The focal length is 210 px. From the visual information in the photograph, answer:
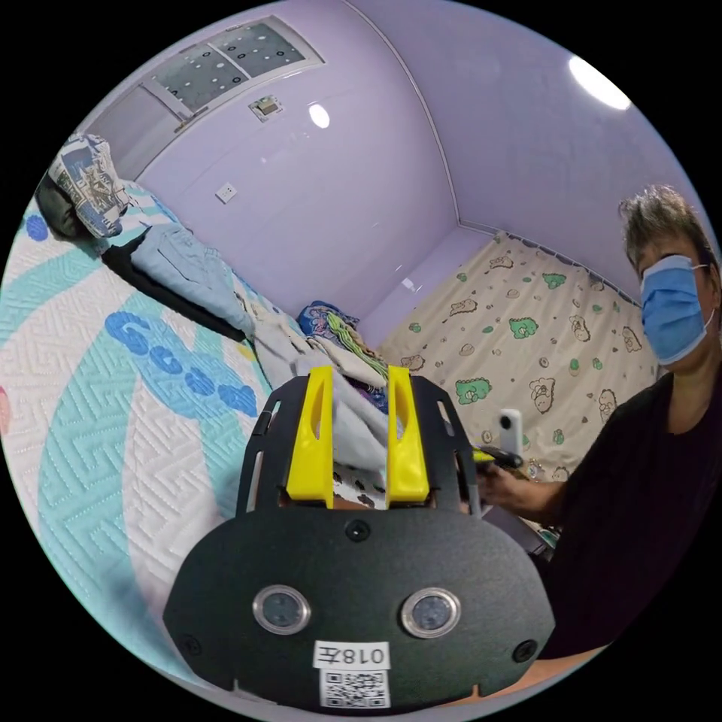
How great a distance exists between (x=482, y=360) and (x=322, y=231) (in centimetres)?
160.4

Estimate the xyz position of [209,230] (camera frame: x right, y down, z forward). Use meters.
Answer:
(-0.991, -0.875, 0.969)

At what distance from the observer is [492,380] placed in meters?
1.39

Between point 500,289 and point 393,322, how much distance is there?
1.08 meters

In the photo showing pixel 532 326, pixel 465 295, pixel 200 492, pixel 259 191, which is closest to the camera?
pixel 200 492

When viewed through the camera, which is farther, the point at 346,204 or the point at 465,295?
the point at 465,295

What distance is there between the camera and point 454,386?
148.3 cm

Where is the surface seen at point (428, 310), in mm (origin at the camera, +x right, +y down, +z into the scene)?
(605, -520, 1881)

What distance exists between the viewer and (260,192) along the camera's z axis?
3.336 ft

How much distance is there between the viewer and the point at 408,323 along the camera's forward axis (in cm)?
191.8

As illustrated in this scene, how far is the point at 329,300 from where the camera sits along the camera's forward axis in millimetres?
1870

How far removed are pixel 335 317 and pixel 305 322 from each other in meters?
0.27

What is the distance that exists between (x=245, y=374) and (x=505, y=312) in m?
1.90

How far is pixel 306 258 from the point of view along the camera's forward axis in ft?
4.95

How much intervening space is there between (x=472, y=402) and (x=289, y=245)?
1769 mm

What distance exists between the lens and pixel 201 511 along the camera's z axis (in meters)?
0.12

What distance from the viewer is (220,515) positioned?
13.0 cm

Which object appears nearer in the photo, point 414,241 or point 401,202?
point 401,202

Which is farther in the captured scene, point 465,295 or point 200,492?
point 465,295

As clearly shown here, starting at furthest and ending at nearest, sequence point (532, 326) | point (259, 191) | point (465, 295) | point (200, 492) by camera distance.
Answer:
point (465, 295) > point (532, 326) > point (259, 191) > point (200, 492)

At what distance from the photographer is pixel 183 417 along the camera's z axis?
18.3 cm

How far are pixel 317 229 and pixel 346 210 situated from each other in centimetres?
30.4

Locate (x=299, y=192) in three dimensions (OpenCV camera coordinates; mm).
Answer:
(-456, -1241, 1166)
